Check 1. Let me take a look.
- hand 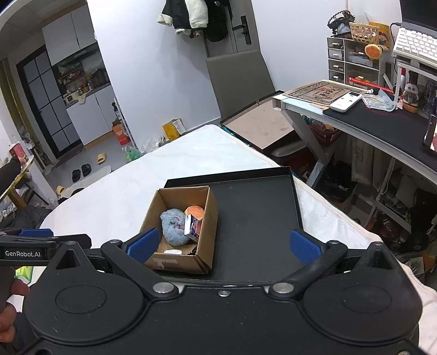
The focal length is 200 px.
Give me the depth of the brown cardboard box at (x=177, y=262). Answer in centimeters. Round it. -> 37 centimetres
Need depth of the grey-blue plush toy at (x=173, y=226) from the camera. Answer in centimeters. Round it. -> 46 centimetres
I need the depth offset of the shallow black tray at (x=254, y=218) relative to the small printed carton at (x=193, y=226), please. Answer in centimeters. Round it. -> 7 centimetres
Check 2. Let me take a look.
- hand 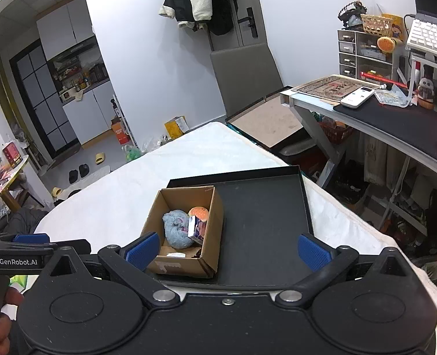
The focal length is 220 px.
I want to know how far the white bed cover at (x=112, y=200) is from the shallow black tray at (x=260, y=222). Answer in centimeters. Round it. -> 54 centimetres
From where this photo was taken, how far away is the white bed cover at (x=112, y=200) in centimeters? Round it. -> 72 centimetres
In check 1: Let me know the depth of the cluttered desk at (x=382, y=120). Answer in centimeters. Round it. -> 35 centimetres
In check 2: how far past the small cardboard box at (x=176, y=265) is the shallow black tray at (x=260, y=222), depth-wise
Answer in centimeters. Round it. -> 12 centimetres
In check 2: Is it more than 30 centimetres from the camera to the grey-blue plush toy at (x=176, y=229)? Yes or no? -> yes
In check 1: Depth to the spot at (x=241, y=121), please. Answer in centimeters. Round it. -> 92 centimetres
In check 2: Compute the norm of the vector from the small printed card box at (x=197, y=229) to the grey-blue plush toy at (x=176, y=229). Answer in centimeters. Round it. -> 6 centimetres
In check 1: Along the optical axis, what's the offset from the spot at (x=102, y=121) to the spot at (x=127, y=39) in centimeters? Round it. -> -120 centimetres
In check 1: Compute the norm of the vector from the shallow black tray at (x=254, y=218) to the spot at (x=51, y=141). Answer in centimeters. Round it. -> 357 centimetres
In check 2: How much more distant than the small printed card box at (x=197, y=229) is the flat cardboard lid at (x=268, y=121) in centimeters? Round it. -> 43 centimetres
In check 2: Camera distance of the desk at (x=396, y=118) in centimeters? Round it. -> 33 centimetres
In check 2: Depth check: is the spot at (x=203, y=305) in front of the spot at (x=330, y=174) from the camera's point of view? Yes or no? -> yes
